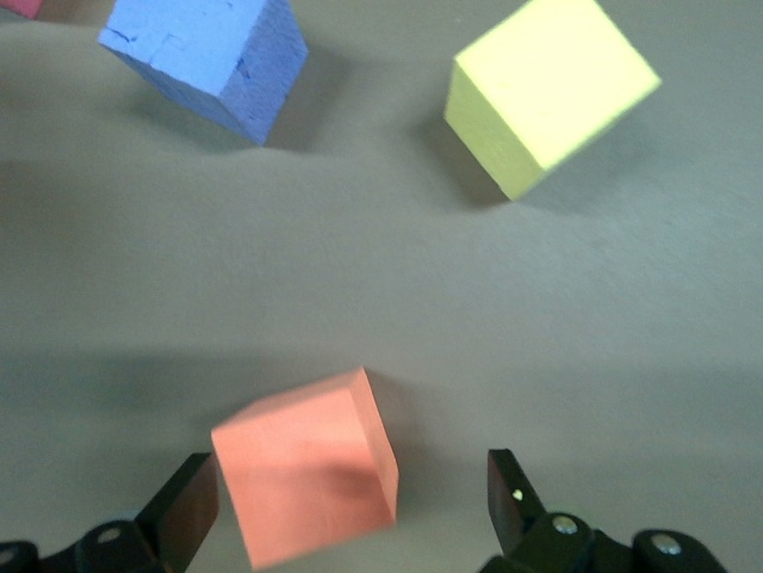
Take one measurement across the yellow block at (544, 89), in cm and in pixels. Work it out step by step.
Real size ≈ 5.9 cm
Edge pixels: (495, 27), (587, 142)
Size in pixels = √((587 − 495)² + (142 − 27)²) = 147 px
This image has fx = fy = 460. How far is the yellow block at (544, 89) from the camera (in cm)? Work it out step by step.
Depth = focal length × real size ÷ size in pixels = 460 × 5.9 ÷ 147 = 18.5 cm
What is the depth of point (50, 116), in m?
0.261
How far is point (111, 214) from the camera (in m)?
0.257
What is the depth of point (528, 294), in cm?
24.4
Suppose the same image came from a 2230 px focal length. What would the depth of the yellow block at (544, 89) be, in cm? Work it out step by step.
Depth = focal length × real size ÷ size in pixels = 2230 × 5.9 ÷ 147 = 89.5 cm
